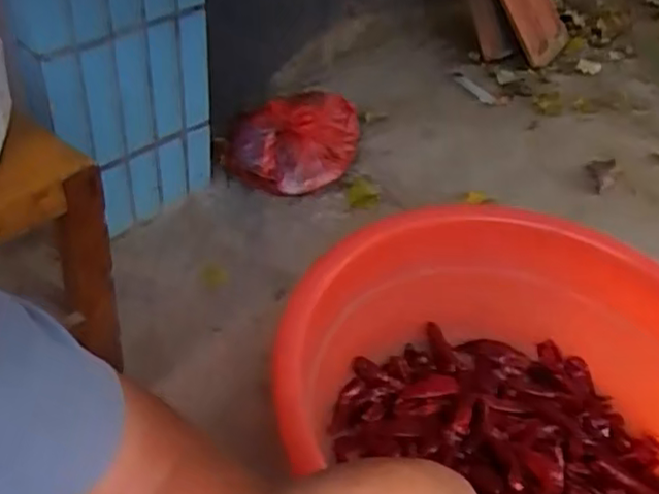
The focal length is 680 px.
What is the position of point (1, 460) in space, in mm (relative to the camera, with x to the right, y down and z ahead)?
(-138, 90, 287)

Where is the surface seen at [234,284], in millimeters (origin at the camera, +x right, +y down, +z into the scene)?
(-155, 61, 1111)

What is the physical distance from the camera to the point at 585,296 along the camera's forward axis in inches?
38.26

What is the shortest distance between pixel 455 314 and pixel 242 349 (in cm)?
31.7

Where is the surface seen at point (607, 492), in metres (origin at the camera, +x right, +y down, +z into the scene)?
(0.332, 0.293, 0.818)

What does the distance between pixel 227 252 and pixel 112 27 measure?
393mm

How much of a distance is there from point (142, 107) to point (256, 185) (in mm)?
270

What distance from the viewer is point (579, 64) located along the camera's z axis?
1.530 metres

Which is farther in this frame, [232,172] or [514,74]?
[514,74]

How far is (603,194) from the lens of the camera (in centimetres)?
129.6

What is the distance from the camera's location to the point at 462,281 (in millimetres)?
997

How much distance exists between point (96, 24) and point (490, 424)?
30.37 inches

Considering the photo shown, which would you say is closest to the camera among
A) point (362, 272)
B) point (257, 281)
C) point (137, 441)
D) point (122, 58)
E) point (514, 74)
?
point (137, 441)

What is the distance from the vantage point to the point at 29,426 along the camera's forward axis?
0.292 meters

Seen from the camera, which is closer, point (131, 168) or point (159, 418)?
point (159, 418)

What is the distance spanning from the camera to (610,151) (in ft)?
4.730

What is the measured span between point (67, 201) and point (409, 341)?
0.546 meters

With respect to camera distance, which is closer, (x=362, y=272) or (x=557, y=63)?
(x=362, y=272)

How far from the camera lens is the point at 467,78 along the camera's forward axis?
1.487 m

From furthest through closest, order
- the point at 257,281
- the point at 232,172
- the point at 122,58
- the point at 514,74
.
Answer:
the point at 514,74
the point at 232,172
the point at 257,281
the point at 122,58

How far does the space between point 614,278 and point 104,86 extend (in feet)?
2.553

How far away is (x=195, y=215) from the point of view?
1.198 meters

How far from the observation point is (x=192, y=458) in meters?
0.353
